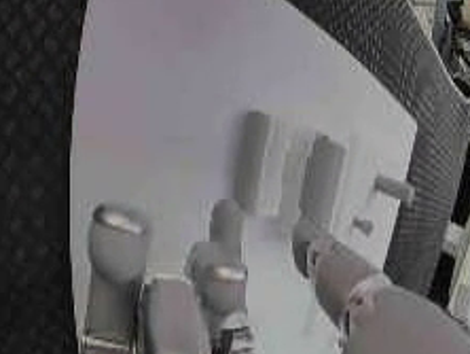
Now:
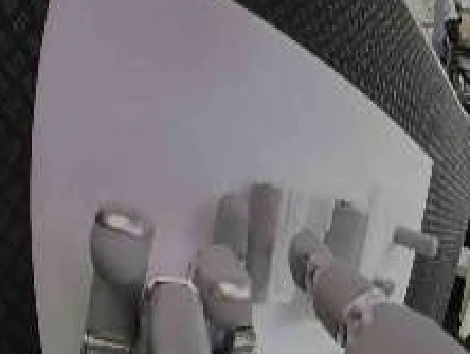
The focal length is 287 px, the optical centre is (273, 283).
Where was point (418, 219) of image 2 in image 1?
[401, 175]
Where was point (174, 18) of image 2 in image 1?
out of view
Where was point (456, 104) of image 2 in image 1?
[442, 73]
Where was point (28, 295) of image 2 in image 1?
[58, 178]
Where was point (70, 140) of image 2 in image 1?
[104, 58]
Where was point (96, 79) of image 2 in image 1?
[126, 14]
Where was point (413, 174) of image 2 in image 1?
[397, 134]
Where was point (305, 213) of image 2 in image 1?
[290, 142]
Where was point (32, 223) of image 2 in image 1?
[68, 119]
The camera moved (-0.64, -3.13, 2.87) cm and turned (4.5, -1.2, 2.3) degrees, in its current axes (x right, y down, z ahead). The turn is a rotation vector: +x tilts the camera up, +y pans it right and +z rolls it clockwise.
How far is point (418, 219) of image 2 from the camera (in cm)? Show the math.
Match in image 1: (401, 175)
Lens distortion: too large to triangulate
Depth ~ 32.4 cm
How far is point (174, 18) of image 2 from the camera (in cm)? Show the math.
Match in image 1: out of view, so can't triangulate
Depth ~ 9.4 cm
